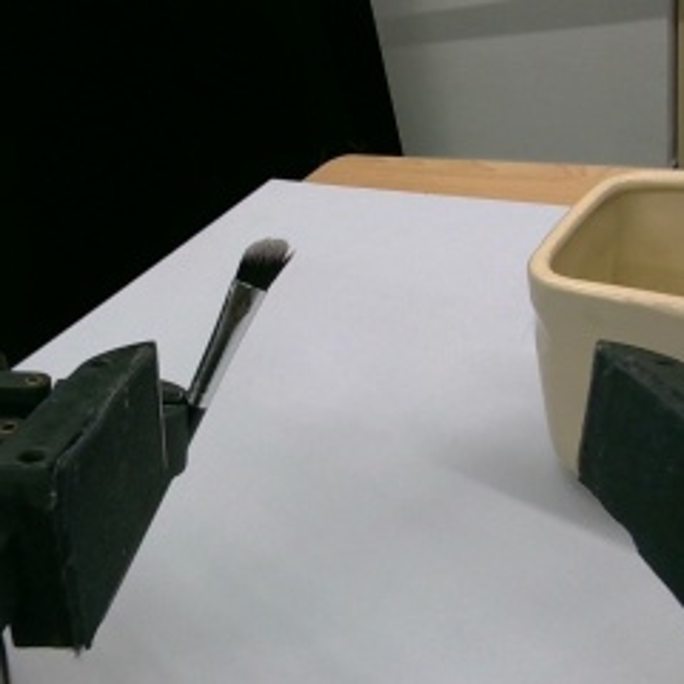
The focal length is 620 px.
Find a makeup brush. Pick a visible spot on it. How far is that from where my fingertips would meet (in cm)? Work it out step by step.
Where the fingertips would meet: pixel (366, 377), depth: about 11.2 cm
Makeup brush: pixel (266, 257), depth: about 16.6 cm
Forward = object depth - fingertip depth = 16.6 - 11.2 = 5.4 cm
Right of the fingertips: about -2.2 cm
Down from the fingertips: about -2.9 cm
Straight-line distance = sqrt(forward^2 + right^2 + down^2) = sqrt(5.4^2 + (-2.2)^2 + (-2.9)^2) = 6.5 cm
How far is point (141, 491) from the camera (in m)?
0.093
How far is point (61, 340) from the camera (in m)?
0.527
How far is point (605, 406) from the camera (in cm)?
9.6
